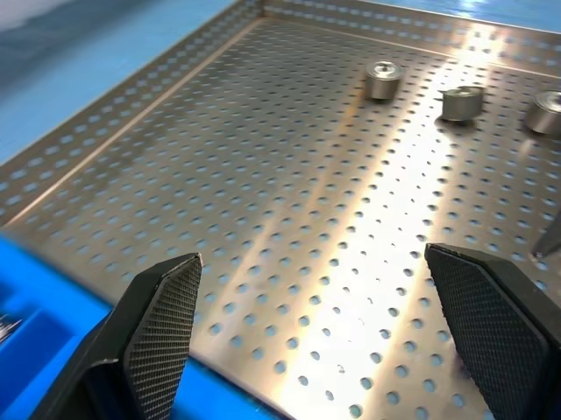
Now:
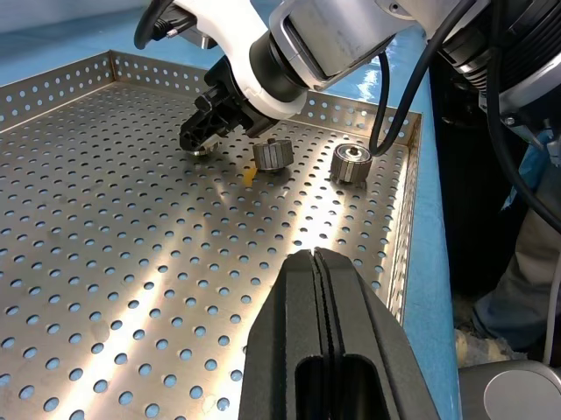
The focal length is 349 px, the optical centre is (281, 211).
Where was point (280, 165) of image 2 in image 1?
[471, 116]
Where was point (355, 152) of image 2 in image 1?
[556, 101]
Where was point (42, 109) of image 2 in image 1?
[211, 55]
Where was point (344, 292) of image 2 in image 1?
on the gripper
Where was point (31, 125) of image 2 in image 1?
[210, 74]
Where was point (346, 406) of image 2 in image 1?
on the gripper
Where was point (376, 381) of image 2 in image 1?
on the gripper
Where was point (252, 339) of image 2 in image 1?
on the gripper
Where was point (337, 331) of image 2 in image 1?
on the gripper
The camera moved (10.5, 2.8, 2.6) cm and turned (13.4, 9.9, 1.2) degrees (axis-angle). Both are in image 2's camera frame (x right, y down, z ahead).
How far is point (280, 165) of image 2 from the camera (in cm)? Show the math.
In image 1: (471, 116)
Lens distortion: small
Without the rotation = (471, 116) rotated by (-13.4, -9.9, -1.2) degrees = (393, 201)
Disparity in x = 393 - 280 = 113 px
Pixels from centre = 393 - 281 = 112 px
Depth = (focal length * move right - pixels from centre * move ahead) / disparity = (349 * 10.5 - 112 * 2.6) / 113 = (3664.5 - 291.2) / 113 = 3373.3 / 113 = 29.9 cm
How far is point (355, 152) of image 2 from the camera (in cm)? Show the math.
In image 1: (556, 101)
Lens distortion: small
Without the rotation = (556, 101) rotated by (-13.4, -9.9, -1.2) degrees = (459, 189)
Disparity in x = 459 - 355 = 104 px
Pixels from centre = 459 - 281 = 178 px
Depth = (focal length * move right - pixels from centre * move ahead) / disparity = (349 * 10.5 - 178 * 2.6) / 104 = (3664.5 - 462.8) / 104 = 3201.7 / 104 = 30.8 cm
